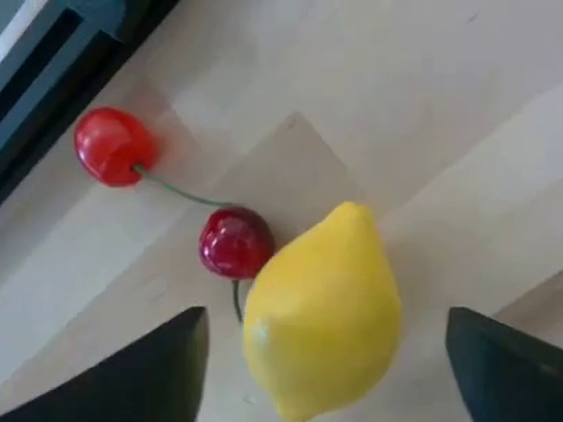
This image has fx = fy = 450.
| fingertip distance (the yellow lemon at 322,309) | 0.007 meters |
